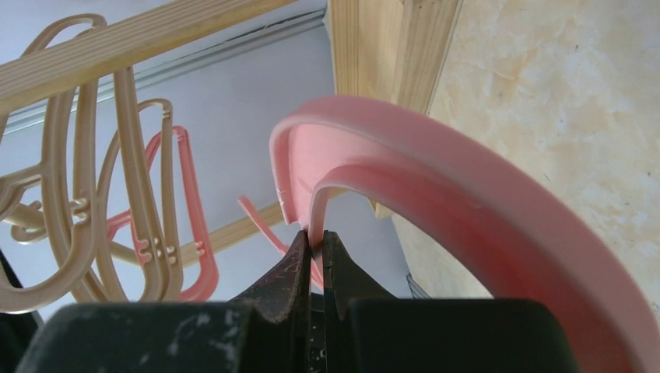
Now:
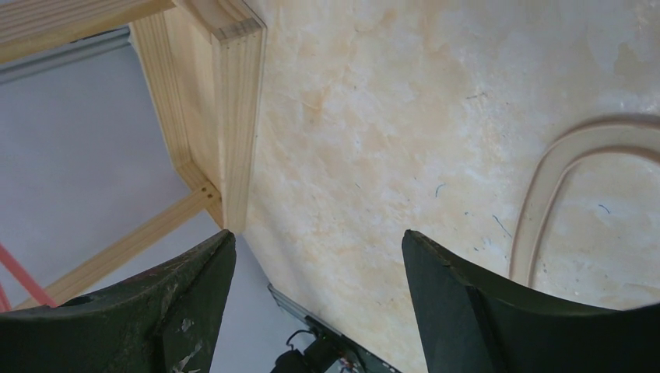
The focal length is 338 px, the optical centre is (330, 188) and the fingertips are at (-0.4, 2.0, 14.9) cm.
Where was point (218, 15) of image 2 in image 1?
out of view
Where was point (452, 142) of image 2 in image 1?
out of view
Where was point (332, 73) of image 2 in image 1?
[545, 30]
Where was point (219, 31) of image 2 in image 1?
out of view
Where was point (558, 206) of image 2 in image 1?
out of view
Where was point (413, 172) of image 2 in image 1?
[648, 164]
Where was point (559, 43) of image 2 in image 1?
out of view
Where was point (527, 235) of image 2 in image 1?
out of view
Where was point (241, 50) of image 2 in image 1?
[434, 10]
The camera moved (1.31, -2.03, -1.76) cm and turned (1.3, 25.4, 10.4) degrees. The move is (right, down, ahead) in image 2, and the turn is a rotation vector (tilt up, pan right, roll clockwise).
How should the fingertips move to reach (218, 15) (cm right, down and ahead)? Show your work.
Same point in image 1: out of view, so can't triangulate
Depth ≈ 31.2 cm
Right of the camera ≈ -10.5 cm
Down from the camera ≈ -16.2 cm
From the fingertips = (right, down, depth) - fingertips = (-10.5, -16.2, 31.2) - (-0.4, 2.0, 14.9) = (-10.1, -18.2, 16.3) cm
Would the fingertips close on that exact spot? no
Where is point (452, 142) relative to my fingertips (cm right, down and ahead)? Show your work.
Same point in image 1: out of view, so can't triangulate
Depth ≈ 23.6 cm
Right of the camera = (x - centre x) × depth / focal length = (452 - 330) × 23.6 / 338 = 8.5 cm
Down from the camera = (y - centre y) × depth / focal length = (142 - 188) × 23.6 / 338 = -3.2 cm
From the fingertips = (right, down, depth) - fingertips = (8.5, -3.2, 23.6) - (-0.4, 2.0, 14.9) = (8.9, -5.2, 8.7) cm
Would the fingertips close on that exact spot? no
